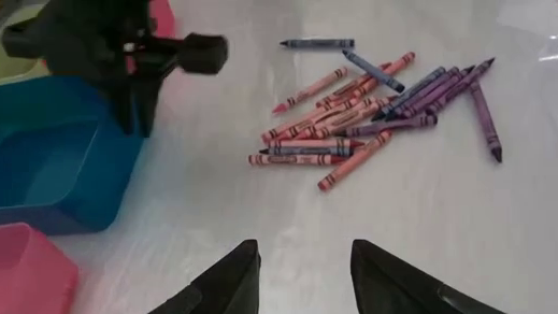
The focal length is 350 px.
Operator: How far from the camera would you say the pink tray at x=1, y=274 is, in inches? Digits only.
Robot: 13.4
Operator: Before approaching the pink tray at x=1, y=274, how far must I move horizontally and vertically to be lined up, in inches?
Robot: left by 11.0, then down by 5.3
